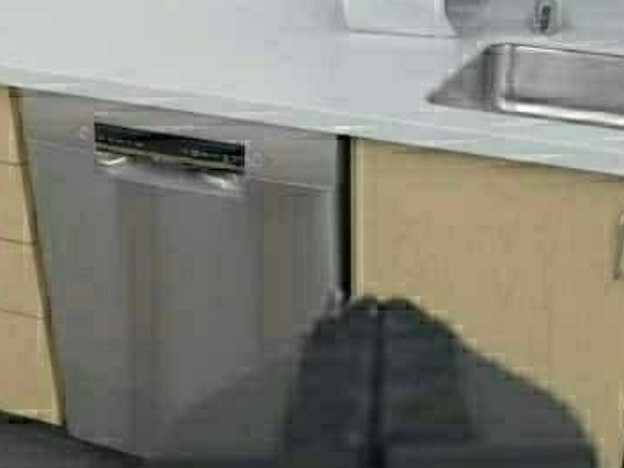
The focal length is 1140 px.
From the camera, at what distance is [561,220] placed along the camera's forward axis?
145.1 cm

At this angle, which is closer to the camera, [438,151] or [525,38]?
[438,151]

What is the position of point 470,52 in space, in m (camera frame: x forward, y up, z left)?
(1.764, 0.283, -0.246)

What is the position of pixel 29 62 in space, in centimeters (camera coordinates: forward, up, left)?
(175.5, 25.6, 42.0)

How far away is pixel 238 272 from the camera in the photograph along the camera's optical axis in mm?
1717

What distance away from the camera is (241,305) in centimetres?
174.0

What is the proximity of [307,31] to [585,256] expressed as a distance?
65.7cm

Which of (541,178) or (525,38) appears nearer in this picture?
(541,178)

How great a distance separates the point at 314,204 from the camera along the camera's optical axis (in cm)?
160.7

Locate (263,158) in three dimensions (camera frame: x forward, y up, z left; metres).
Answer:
(1.611, 0.105, 0.067)

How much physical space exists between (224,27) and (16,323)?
0.613m

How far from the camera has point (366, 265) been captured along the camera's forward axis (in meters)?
1.624

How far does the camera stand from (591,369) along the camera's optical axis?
1.517 m

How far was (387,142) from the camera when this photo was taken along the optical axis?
152.2 centimetres

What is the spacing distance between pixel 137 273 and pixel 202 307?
12.1 centimetres

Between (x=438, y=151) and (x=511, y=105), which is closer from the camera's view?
(x=438, y=151)

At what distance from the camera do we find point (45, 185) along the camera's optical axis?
182.2 centimetres

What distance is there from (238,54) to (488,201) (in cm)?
49.9

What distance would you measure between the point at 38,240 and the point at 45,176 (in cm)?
13.2

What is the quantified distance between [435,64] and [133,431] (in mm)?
803

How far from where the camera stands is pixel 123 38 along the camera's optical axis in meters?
1.858
